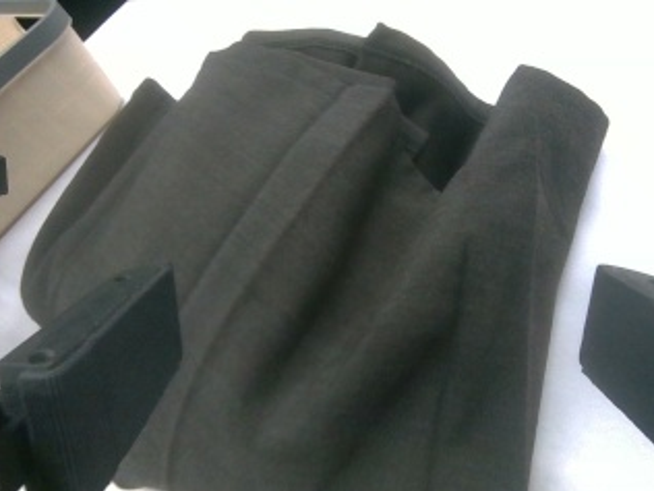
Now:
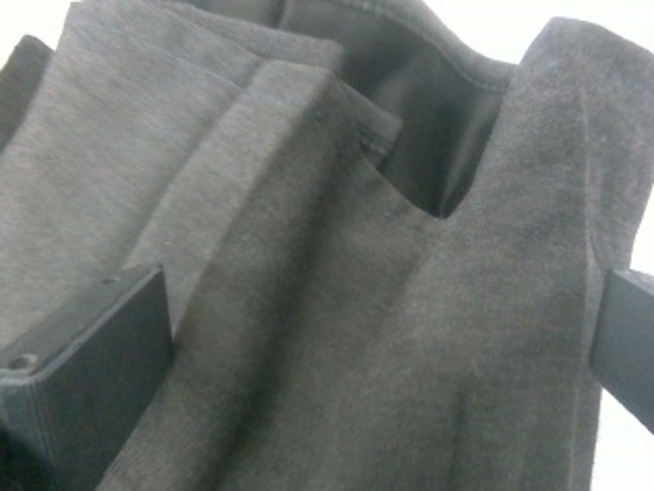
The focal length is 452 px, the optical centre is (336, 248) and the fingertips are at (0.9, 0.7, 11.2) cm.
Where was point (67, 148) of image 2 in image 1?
[220, 130]
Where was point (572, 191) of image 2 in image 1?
[528, 152]
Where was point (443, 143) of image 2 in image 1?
[453, 155]
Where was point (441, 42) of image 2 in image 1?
[455, 89]
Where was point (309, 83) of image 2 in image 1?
[378, 96]
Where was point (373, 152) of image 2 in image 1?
[409, 150]
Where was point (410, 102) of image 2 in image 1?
[434, 124]
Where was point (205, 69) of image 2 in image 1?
[312, 88]
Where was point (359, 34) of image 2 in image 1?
[402, 80]
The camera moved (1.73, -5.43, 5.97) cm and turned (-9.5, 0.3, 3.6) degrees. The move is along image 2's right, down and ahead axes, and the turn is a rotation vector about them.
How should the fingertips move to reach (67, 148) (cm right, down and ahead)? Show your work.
Same point in image 1: (220, 130)
Lens distortion: small
Corrected for the turn = (220, 130) rotated by (9.5, -0.3, -3.6) degrees = (201, 54)
Disparity in x = 201 - 67 = 134 px
Pixels from centre = 201 - 336 = -135 px
Depth = (focal length * move right - pixels from centre * move ahead) / disparity = (452 * 1.73 - (-135) * 5.97) / 134 = (781.96 - (-805.95)) / 134 = 1587.91 / 134 = 11.9 cm
Right of the camera = (x - centre x) * depth / focal length = (67 - 336) * 11.9 / 452 = -7.1 cm
Down from the camera = (y - centre y) * depth / focal length = (148 - 248) * 11.9 / 452 = -2.6 cm
Offset = (right, down, depth) - fingertips = (-7.1, -2.6, 11.9) - (0.9, 0.7, 11.2) = (-8.0, -3.3, 0.7) cm
Between the fingers? no
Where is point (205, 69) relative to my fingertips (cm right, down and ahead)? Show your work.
Same point in image 1: (312, 88)
Lens distortion: small
Corrected for the turn = (312, 88) rotated by (9.5, -0.3, -3.6) degrees = (294, 0)
Disparity in x = 294 - 205 = 89 px
Pixels from centre = 294 - 336 = -42 px
Depth = (focal length * move right - pixels from centre * move ahead) / disparity = (452 * 1.73 - (-42) * 5.97) / 89 = (781.96 - (-250.74)) / 89 = 1032.7 / 89 = 11.6 cm
Right of the camera = (x - centre x) * depth / focal length = (205 - 336) * 11.6 / 452 = -3.4 cm
Down from the camera = (y - centre y) * depth / focal length = (69 - 248) * 11.6 / 452 = -4.6 cm
Offset = (right, down, depth) - fingertips = (-3.4, -4.6, 11.6) - (0.9, 0.7, 11.2) = (-4.3, -5.3, 0.4) cm
Between the fingers? no
